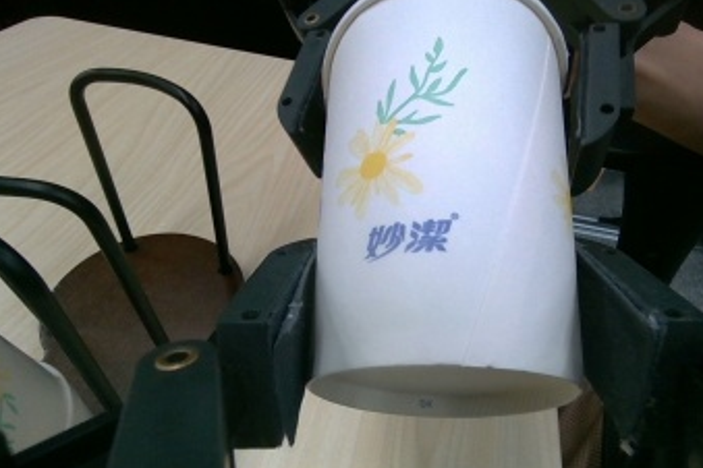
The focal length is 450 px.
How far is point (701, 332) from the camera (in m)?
0.06
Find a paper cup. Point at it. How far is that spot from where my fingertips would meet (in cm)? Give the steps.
Where the fingertips would meet: pixel (437, 272), depth ≈ 11.4 cm
Paper cup: pixel (448, 340), depth ≈ 6.8 cm
Forward = object depth − fingertip depth = 6.8 − 11.4 = -4.6 cm
Right of the fingertips ≈ -0.2 cm
Down from the fingertips ≈ 0.7 cm
Total distance = √(forward² + right² + down²) = √((-4.6)² + (-0.2)² + 0.7²) = 4.7 cm
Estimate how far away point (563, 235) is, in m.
0.08
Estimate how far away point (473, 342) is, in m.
0.07
